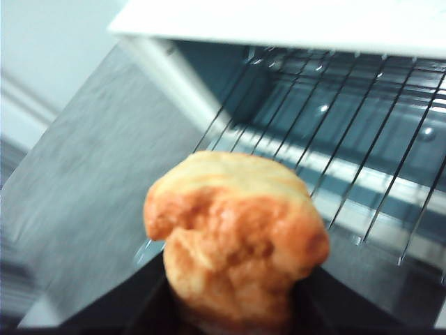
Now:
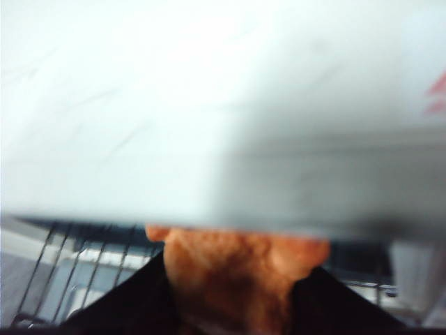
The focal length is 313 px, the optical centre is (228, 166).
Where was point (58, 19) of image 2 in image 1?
out of view
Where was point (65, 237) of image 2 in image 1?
[226, 115]
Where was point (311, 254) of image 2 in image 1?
moved
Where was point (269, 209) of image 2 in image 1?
out of view
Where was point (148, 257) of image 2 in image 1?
[290, 147]
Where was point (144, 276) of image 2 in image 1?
on the gripper
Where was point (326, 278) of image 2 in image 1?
on the gripper
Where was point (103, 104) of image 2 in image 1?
out of view
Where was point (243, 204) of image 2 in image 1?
out of view
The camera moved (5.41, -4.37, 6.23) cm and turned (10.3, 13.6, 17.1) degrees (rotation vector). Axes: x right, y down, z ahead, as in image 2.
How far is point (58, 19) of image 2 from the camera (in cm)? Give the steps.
Same point in image 1: out of view, so can't triangulate
Depth by eye ≈ 12.1 cm
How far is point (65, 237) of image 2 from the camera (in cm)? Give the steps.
Same point in image 1: (226, 115)
Lens distortion: small
With the camera's turn undone = (226, 115) rotated by (-10.3, -13.6, -17.1) degrees = (145, 185)
Parallax in x = 145 − 65 = 80 px
Pixels from centre = 145 − 228 = -83 px
Depth = (focal length × move right − pixels from centre × move ahead) ÷ parallax = (313 × 5.41 − (-83) × 6.23) ÷ 80 = (1693.33 − (-517.09)) ÷ 80 = 2210.42 ÷ 80 = 27.6 cm
